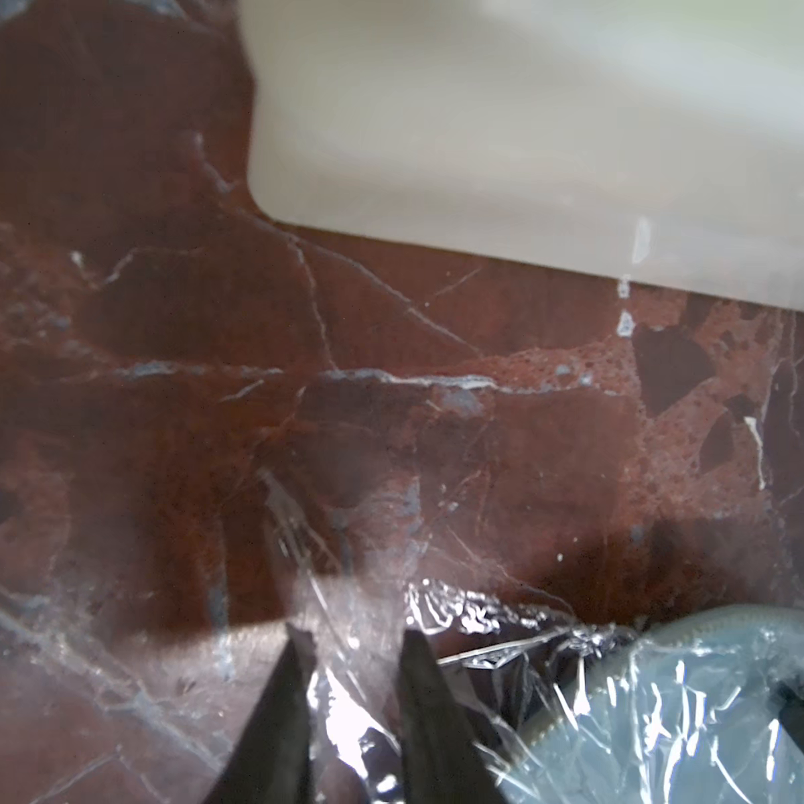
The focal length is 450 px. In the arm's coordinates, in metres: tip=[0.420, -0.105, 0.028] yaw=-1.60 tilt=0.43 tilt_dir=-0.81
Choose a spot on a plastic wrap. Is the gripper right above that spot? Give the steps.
Plastic wrap: at (608, 713)
Going straight down, the gripper lands at: (338, 610)
Error right in the picture ≈ 0.070 m
Error up in the picture ≈ -0.032 m
Picture right, in the arm's axes = (cos(yaw), sin(yaw)) = (cos(-1.60), sin(-1.60)) = (-0.029, -1.000)
Picture up, in the arm's axes = (-sin(yaw), cos(yaw)) = (1.000, -0.029)
Move = error right × picture right + error up × picture up = 0.070 × (-0.029, -1.000) + (-0.032) × (1.000, -0.029) = (-0.034, -0.069) m
Target = tip + move = (0.420, -0.105) + (-0.034, -0.069) = (0.386, -0.174) m
Length of the move = √((-0.034)² + (-0.069)²) = 0.077 m
Lined up (within 0.02 m)? 0.077 ≥ 0.02, so no
